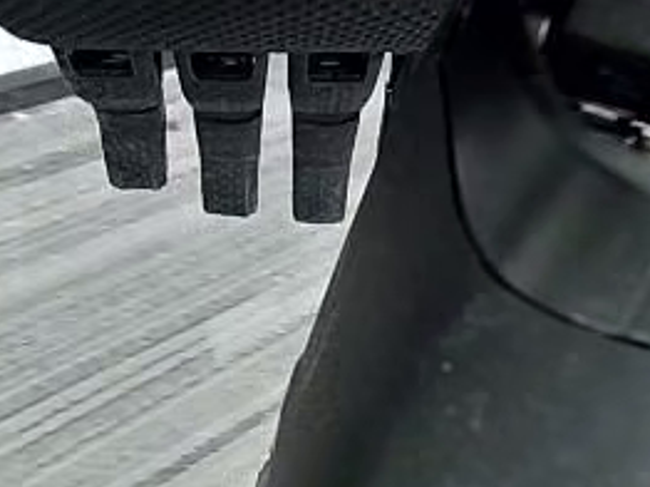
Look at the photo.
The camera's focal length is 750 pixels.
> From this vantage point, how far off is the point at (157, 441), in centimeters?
64.2 centimeters, roughly.
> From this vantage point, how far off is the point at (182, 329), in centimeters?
66.2 centimeters, roughly.
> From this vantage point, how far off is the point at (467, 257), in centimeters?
6.0 centimeters, roughly.
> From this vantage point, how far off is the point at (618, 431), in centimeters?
6.4 centimeters, roughly.
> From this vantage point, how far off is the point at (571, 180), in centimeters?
5.5 centimeters, roughly.
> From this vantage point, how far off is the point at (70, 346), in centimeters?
61.3 centimeters, roughly.
